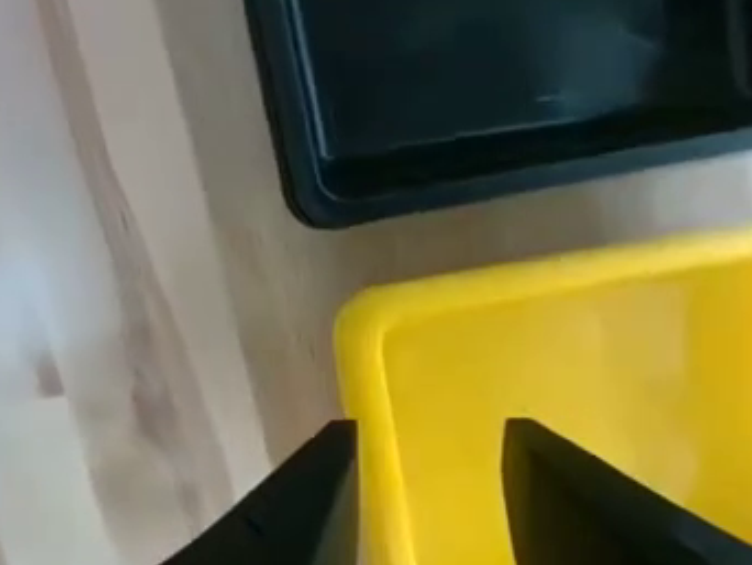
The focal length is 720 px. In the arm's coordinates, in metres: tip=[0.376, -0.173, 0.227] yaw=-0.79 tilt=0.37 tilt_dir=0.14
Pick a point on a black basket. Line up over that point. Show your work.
Black basket: pixel (484, 69)
Where the gripper would land: (287, 349)
Offset right in the picture ≈ 0.095 m
Offset up in the picture ≈ 0.134 m
Picture right, in the arm's axes = (cos(yaw), sin(yaw)) = (cos(-0.79), sin(-0.79)) = (0.704, -0.710)
Picture up, in the arm's axes = (-sin(yaw), cos(yaw)) = (0.710, 0.704)
Move = offset right × picture right + offset up × picture up = 0.095 × (0.704, -0.710) + 0.134 × (0.710, 0.704) = (0.162, 0.027) m
New position = tip + move = (0.376, -0.173) + (0.162, 0.027) = (0.538, -0.146) m
Distance to move = √(0.162² + 0.027²) = 0.164 m
Lined up before moving (within 0.02 m)? 0.164 ≥ 0.02, so no
